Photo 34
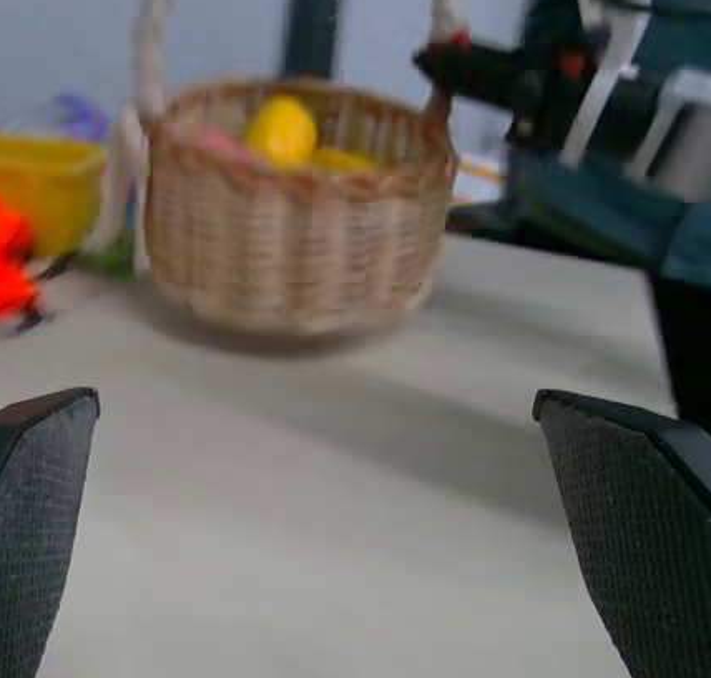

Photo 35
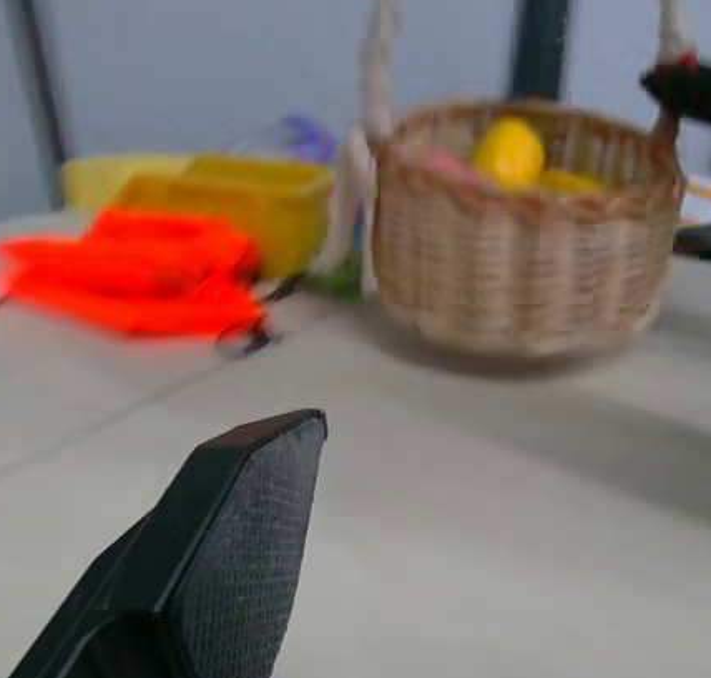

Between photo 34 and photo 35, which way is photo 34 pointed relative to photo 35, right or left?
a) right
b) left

a)

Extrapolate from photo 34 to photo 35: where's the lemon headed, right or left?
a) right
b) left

a)

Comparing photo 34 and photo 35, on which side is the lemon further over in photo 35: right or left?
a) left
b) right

b)

